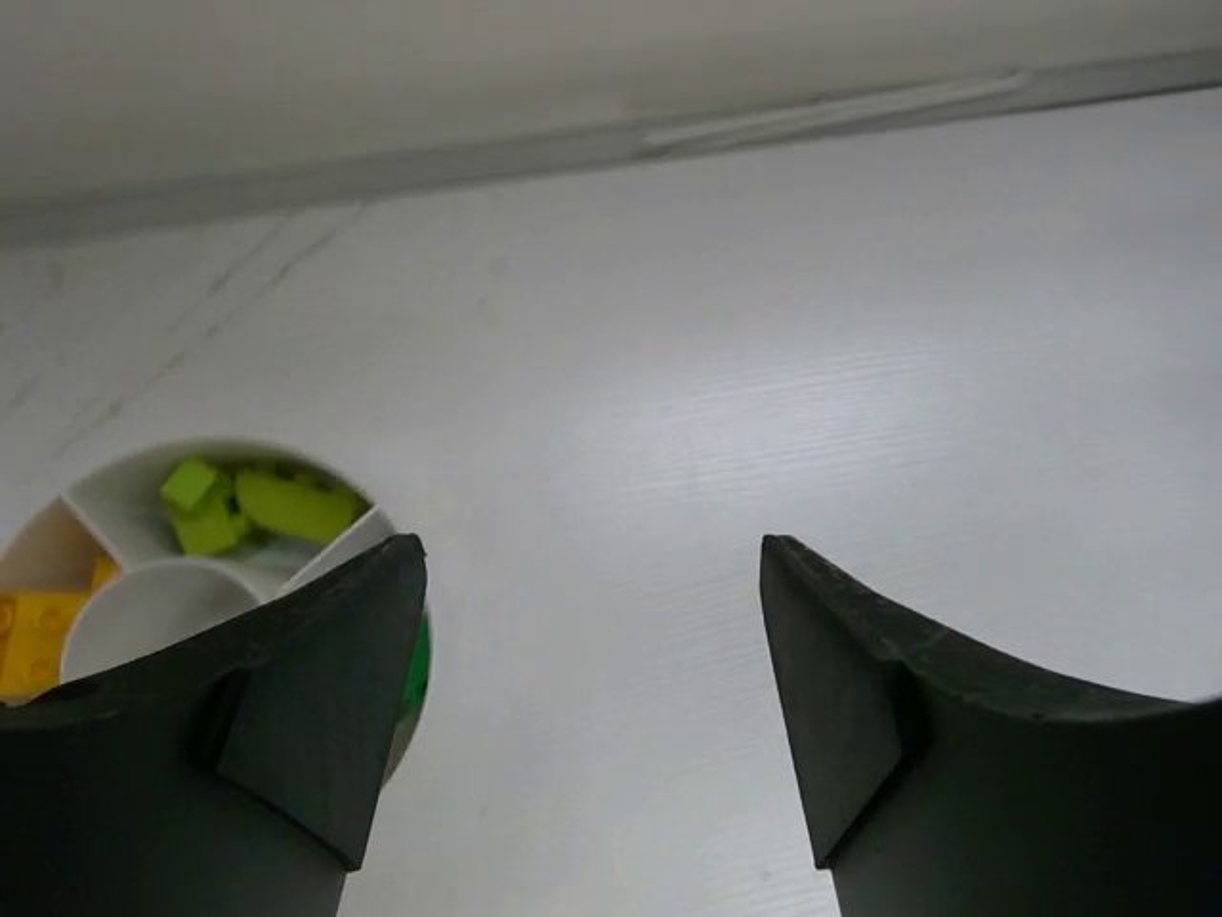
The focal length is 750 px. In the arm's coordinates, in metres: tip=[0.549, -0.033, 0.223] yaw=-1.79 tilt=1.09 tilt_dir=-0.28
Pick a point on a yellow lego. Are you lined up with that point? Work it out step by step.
Yellow lego: pixel (35, 619)
Spot straight below the gripper: (552, 589)
Offset right in the picture ≈ -0.164 m
Offset up in the picture ≈ -0.013 m
Picture right, in the arm's axes = (cos(yaw), sin(yaw)) = (cos(-1.79), sin(-1.79)) = (-0.217, -0.976)
Picture up, in the arm's axes = (-sin(yaw), cos(yaw)) = (0.976, -0.217)
Move = offset right × picture right + offset up × picture up = -0.164 × (-0.217, -0.976) + (-0.013) × (0.976, -0.217) = (0.023, 0.163) m
Target = tip + move = (0.549, -0.033) + (0.023, 0.163) = (0.572, 0.130) m
Length of the move = √(0.023² + 0.163²) = 0.165 m
Lined up (within 0.02 m)? 0.165 ≥ 0.02, so no
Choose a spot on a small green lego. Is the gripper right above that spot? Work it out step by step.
Small green lego: pixel (308, 507)
Spot straight below the gripper: (552, 589)
Offset right in the picture ≈ -0.096 m
Offset up in the picture ≈ 0.029 m
Picture right, in the arm's axes = (cos(yaw), sin(yaw)) = (cos(-1.79), sin(-1.79)) = (-0.217, -0.976)
Picture up, in the arm's axes = (-sin(yaw), cos(yaw)) = (0.976, -0.217)
Move = offset right × picture right + offset up × picture up = -0.096 × (-0.217, -0.976) + 0.029 × (0.976, -0.217) = (0.049, 0.087) m
Target = tip + move = (0.549, -0.033) + (0.049, 0.087) = (0.598, 0.054) m
Length of the move = √(0.049² + 0.087²) = 0.100 m
Lined up (within 0.02 m)? 0.100 ≥ 0.02, so no
